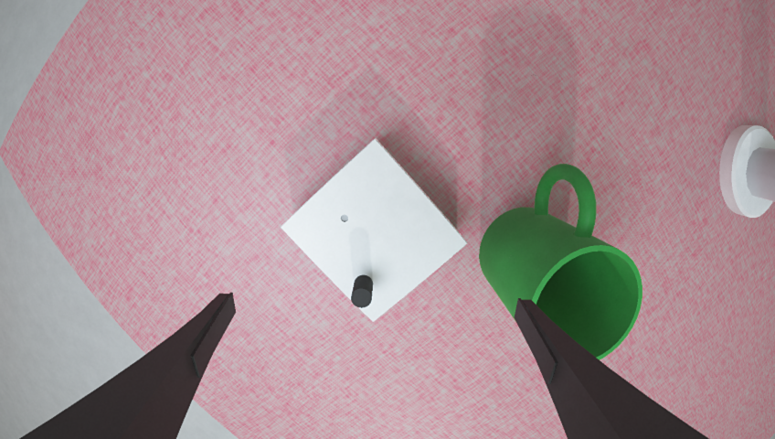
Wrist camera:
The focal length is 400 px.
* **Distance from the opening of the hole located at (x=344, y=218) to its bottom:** 0.003 m
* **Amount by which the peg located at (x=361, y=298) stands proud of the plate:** 0.024 m
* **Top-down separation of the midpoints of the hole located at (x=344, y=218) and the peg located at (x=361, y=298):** 0.045 m
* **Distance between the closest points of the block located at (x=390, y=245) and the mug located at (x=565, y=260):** 0.021 m
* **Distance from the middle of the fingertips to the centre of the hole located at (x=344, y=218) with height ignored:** 0.024 m
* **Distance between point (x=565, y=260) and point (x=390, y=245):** 0.110 m
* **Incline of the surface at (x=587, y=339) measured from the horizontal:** 90 deg
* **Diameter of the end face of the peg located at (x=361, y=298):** 0.013 m
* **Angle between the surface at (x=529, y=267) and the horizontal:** 90 deg
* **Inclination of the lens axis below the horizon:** 78 deg
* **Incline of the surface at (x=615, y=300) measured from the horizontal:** 90 deg
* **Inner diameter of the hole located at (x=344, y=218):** 0.005 m
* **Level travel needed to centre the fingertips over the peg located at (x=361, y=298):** 0.035 m
